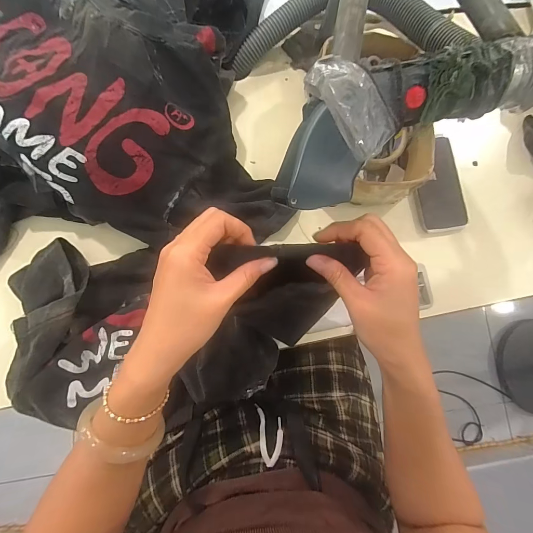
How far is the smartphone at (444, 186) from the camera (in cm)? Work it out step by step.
Edge pixels: (436, 137), (458, 229)
Physical span parallel to the image plane ≈ 15.4 cm
Span in the image = √((458 − 436)² + (229 − 137)²) = 95 px
Focal length ≈ 310 px
Depth = focal length × physical span / span in the image = 310 × 15.4 / 95 = 50.3 cm
